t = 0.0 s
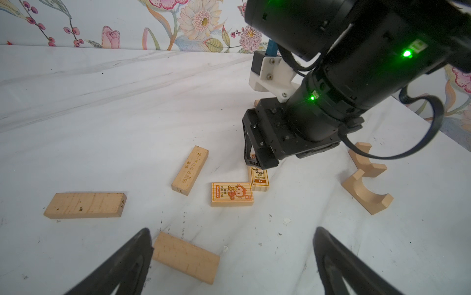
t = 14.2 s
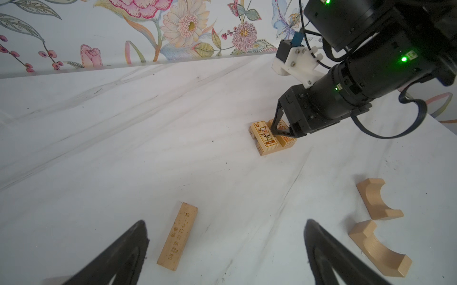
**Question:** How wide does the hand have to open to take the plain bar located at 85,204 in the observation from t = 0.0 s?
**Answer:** 0.029 meters

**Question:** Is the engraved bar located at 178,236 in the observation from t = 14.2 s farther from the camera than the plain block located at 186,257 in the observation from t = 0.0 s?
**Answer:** yep

